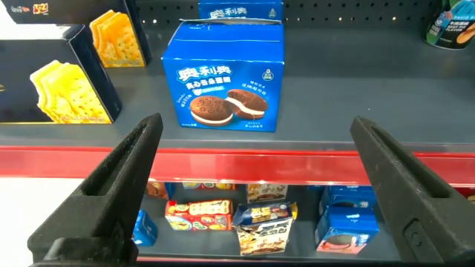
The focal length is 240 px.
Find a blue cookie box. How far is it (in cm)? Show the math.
Location: (230, 55)
Endpoints: (165, 70), (282, 76)
Size in pixels = √((282 - 165)² + (76 - 70)²) = 117 px
Physical size ≈ 10.8 cm
Distance = focal length × physical size / size in pixels = 240 × 10.8 / 117 = 22.2 cm
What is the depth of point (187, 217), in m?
0.544
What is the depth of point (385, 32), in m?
0.419
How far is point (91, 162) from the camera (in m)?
0.273
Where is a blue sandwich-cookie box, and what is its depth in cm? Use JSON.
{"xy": [346, 226], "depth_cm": 47.6}
